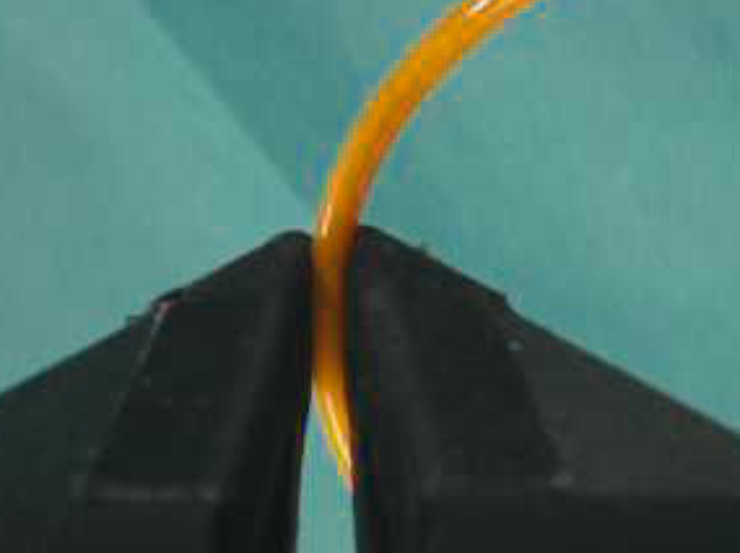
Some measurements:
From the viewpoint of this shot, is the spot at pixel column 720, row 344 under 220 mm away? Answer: No
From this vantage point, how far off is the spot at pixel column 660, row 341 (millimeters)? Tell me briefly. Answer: Roughly 280 mm from the viewpoint.
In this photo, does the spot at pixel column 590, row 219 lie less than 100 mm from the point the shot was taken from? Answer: No
